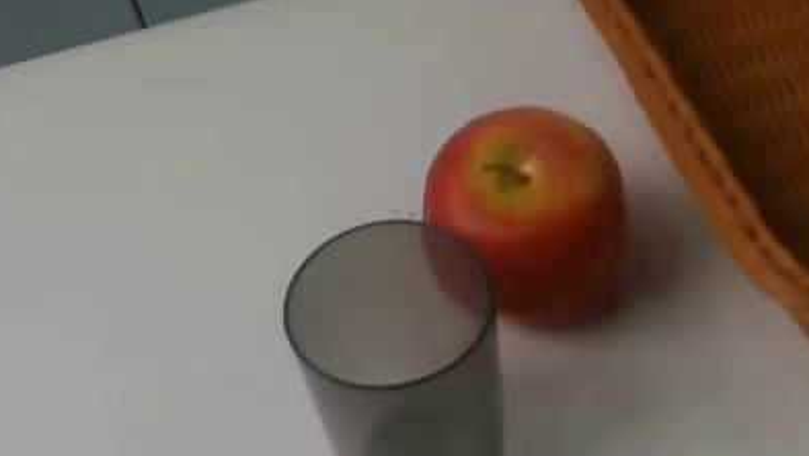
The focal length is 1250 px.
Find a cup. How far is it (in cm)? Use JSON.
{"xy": [397, 358], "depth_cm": 44.6}
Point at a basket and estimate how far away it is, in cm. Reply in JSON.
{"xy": [768, 23], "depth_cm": 58.7}
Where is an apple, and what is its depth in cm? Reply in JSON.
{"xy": [526, 208], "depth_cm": 46.1}
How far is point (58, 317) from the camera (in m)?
0.558
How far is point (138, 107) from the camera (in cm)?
65.0
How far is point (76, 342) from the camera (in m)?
0.546
